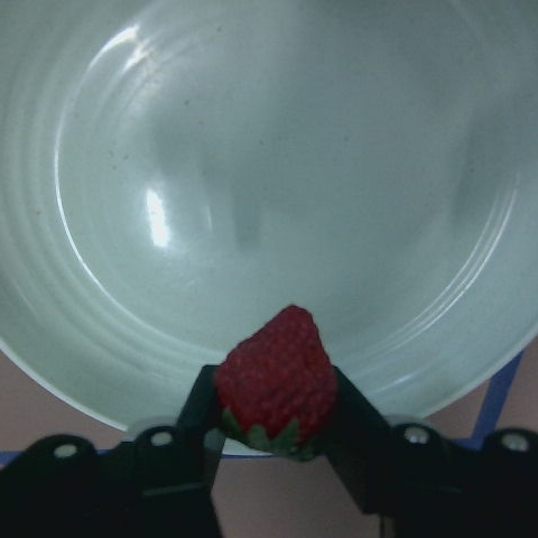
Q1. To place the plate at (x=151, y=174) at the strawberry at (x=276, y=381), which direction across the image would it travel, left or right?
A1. Right.

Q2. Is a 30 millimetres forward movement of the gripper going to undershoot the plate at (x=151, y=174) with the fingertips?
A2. No.

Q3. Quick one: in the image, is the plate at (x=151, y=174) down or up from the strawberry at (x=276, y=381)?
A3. Up.

